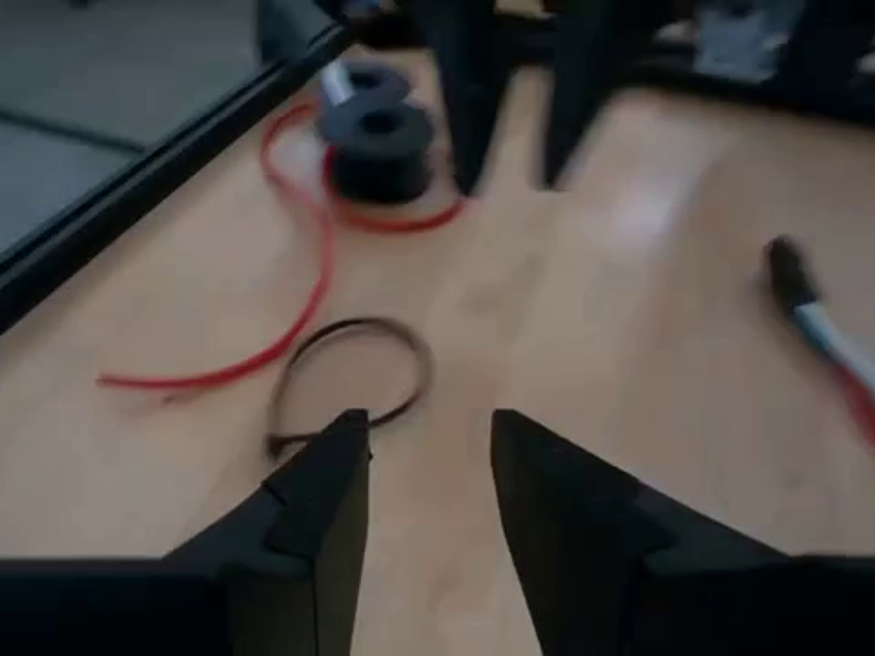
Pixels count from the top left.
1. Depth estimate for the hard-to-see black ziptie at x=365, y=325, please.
It's about 0.270 meters away.
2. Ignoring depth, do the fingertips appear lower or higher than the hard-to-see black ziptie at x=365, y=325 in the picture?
The fingertips are lower in the picture.
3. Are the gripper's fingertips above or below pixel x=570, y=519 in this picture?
The gripper's fingertips appear above pixel x=570, y=519 in the picture.
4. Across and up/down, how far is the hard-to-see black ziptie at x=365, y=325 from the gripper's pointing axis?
Go 0.019 meters left and 0.033 meters down.
